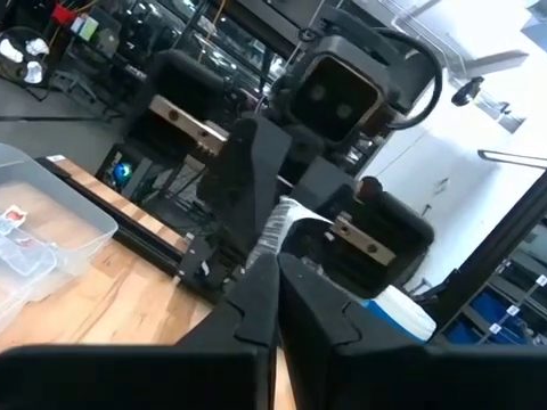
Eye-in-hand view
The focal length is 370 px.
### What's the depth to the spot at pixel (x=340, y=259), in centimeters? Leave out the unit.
23.4

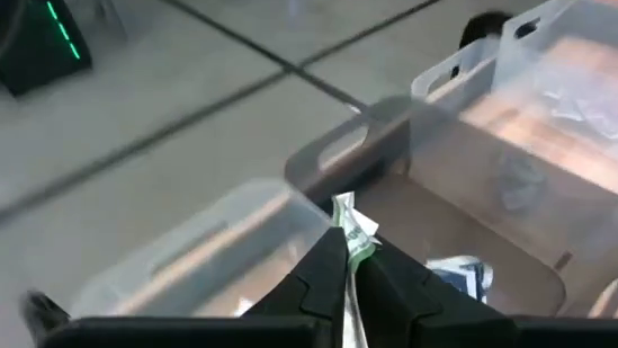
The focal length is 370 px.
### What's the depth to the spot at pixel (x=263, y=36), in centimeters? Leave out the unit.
241.4

